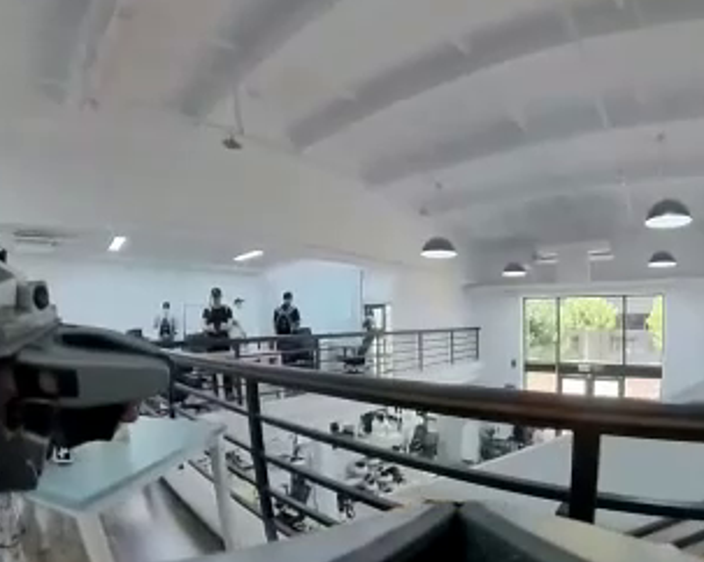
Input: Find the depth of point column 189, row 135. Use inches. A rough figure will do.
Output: About 171 inches.
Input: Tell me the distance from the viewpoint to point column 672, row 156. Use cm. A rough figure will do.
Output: Close to 353 centimeters.
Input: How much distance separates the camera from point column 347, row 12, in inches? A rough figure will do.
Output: Maybe 108 inches.
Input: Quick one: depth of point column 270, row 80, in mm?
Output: It's roughly 3752 millimeters from the lens.
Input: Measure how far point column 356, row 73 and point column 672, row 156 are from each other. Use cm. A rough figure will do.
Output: The distance is about 440 centimeters.
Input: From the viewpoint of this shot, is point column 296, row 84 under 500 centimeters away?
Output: Yep.
